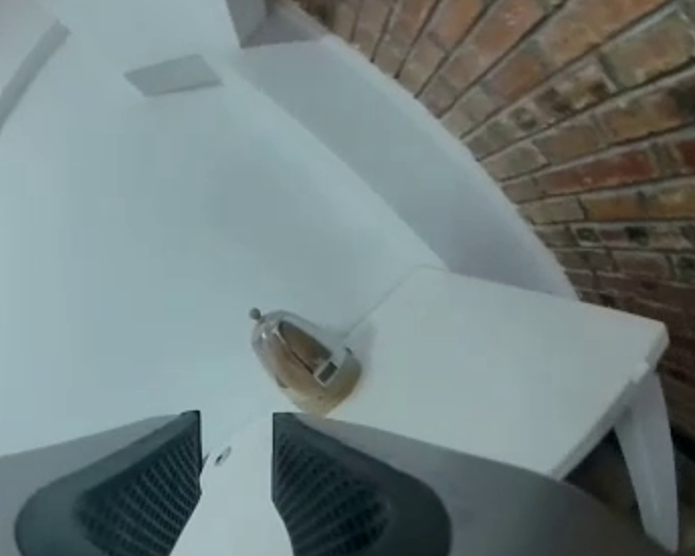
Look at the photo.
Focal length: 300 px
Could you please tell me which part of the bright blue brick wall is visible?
The bricks are reddish-brown, not blue; they're at the upper right.
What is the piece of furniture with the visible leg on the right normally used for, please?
Putting things on
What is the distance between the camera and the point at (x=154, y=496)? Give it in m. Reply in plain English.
The depth at the point at (x=154, y=496) is 0.069 metres.
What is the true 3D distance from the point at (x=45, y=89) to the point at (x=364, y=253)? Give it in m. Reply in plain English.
Between the point at (x=45, y=89) and the point at (x=364, y=253), the distance is 1.165 metres.
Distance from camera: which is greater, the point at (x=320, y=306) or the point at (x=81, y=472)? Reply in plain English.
In this photo, of the point at (x=320, y=306) and the point at (x=81, y=472), the more distant one is the point at (x=320, y=306).
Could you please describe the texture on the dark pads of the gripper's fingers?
A grid-like mesh texture
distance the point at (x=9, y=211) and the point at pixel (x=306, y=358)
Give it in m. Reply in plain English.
The distance separating the point at (x=9, y=211) and the point at pixel (x=306, y=358) is roughly 1.101 metres.
